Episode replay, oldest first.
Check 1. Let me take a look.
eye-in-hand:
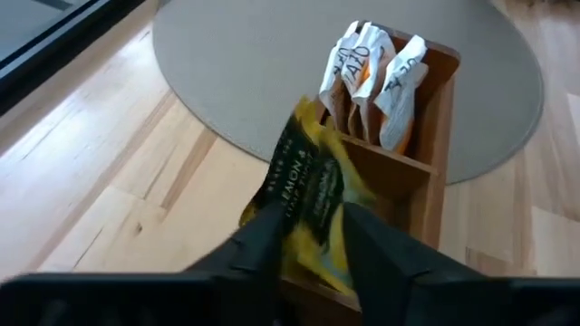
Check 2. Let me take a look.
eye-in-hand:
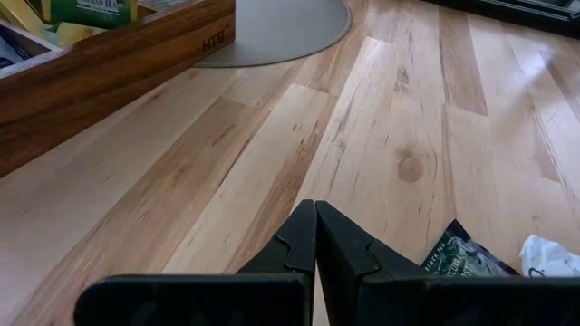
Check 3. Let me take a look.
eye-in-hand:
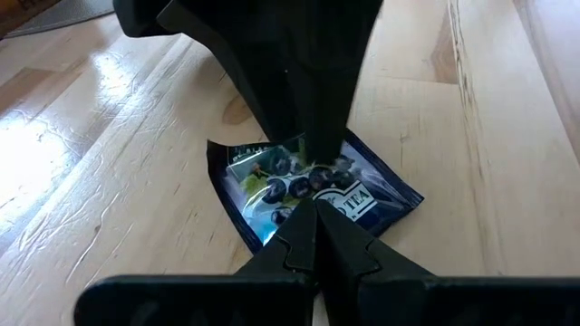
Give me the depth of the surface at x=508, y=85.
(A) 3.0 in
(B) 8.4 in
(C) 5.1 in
B
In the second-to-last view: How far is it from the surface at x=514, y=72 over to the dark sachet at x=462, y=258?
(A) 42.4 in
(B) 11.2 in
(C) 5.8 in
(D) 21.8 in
B
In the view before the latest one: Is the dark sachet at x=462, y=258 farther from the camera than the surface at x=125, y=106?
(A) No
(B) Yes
A
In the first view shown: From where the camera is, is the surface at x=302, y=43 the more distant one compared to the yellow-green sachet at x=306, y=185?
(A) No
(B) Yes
B
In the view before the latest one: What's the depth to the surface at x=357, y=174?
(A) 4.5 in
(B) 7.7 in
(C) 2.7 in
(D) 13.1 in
B
